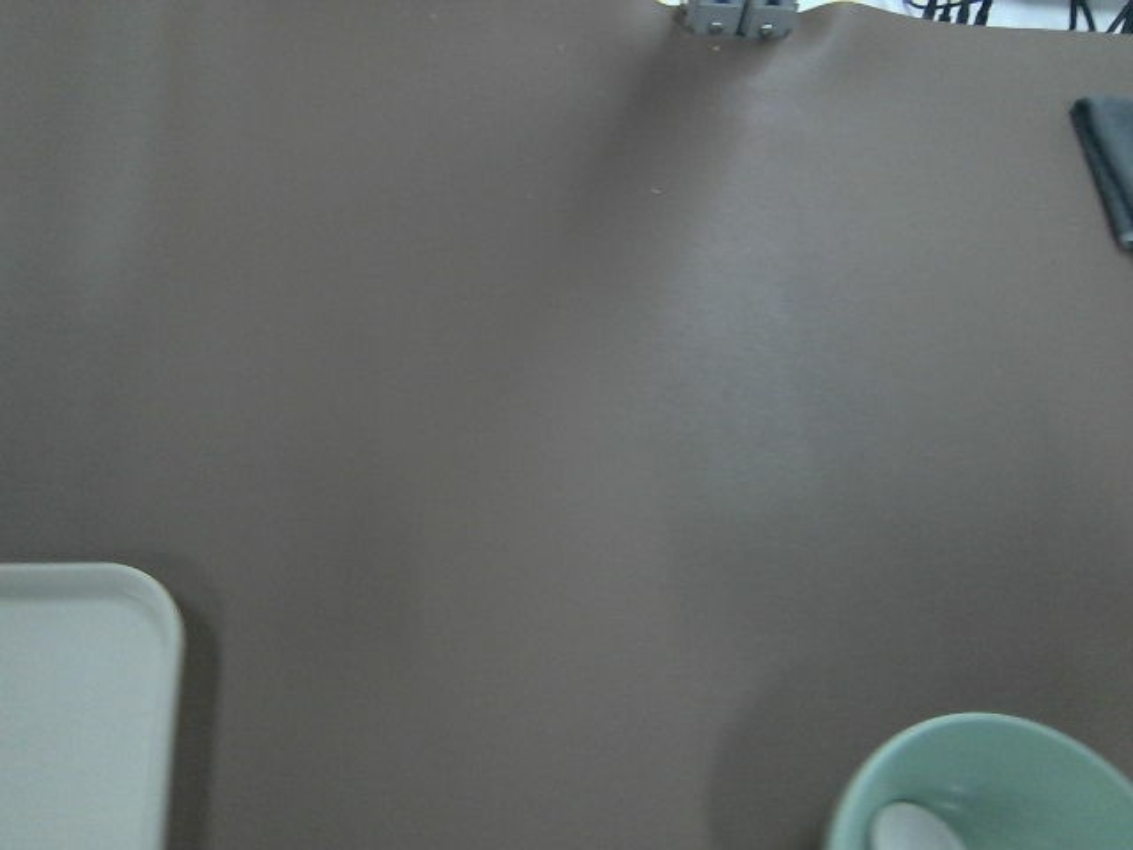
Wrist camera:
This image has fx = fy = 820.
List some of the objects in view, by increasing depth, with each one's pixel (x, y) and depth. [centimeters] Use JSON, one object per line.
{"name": "light green bowl", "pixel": [999, 781], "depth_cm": 32.1}
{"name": "white tray", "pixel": [91, 652], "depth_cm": 34.3}
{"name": "dark gray cloth", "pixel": [1103, 126], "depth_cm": 51.8}

